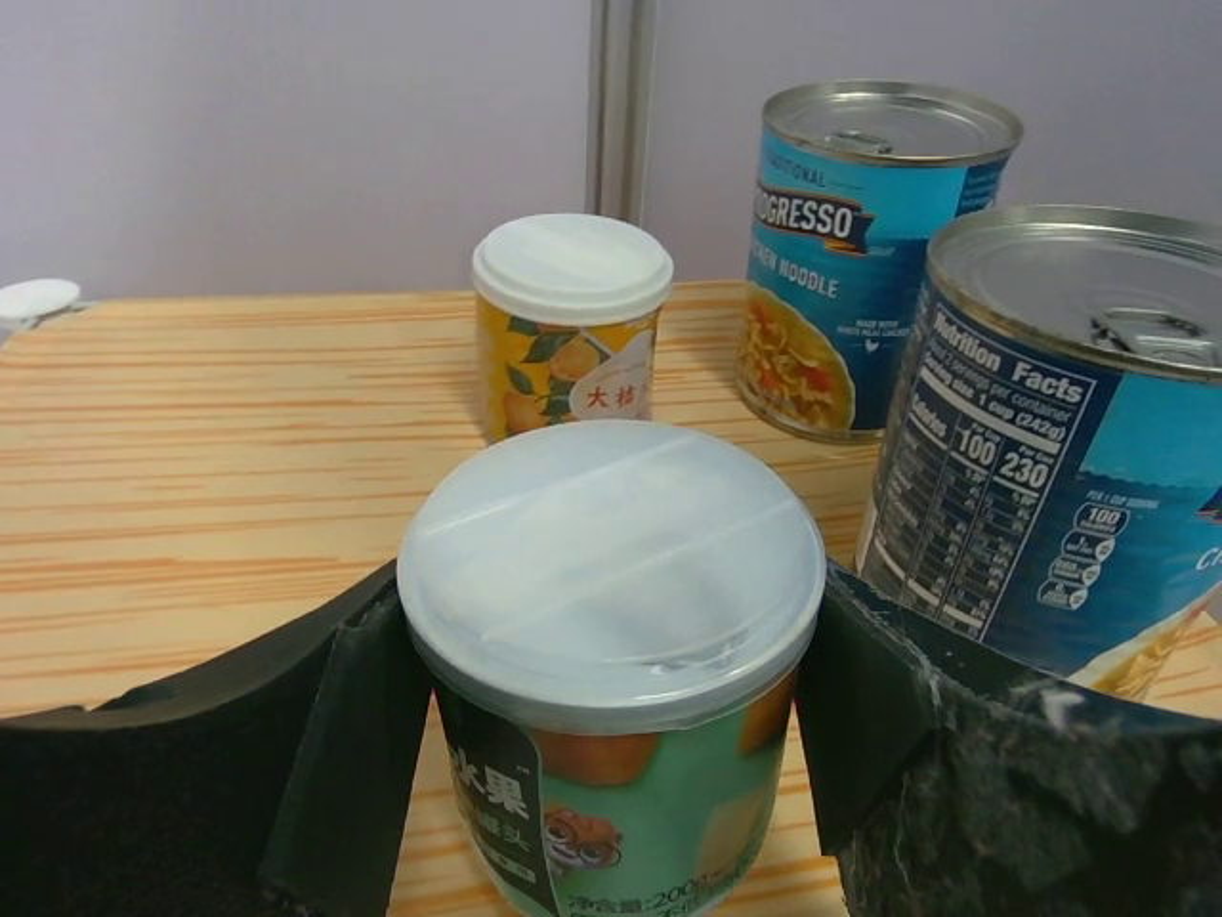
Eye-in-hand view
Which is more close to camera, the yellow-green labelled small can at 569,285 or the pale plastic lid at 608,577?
the pale plastic lid

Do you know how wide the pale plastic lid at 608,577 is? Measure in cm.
6.2 centimetres

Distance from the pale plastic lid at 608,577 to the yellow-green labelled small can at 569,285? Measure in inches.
5.7 inches

